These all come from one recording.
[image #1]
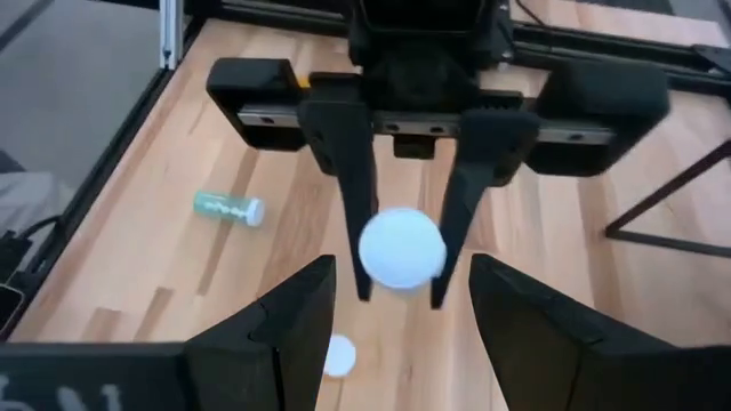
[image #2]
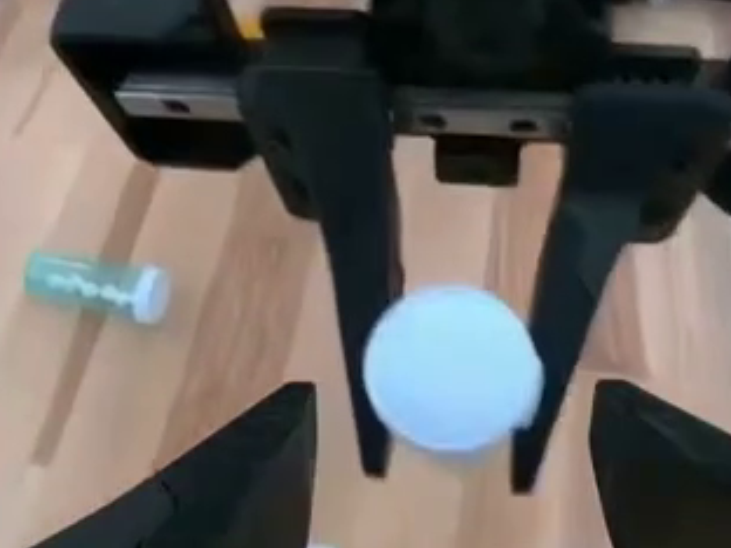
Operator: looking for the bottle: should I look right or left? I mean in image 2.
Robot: left
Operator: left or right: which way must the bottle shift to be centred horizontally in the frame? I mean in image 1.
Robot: right
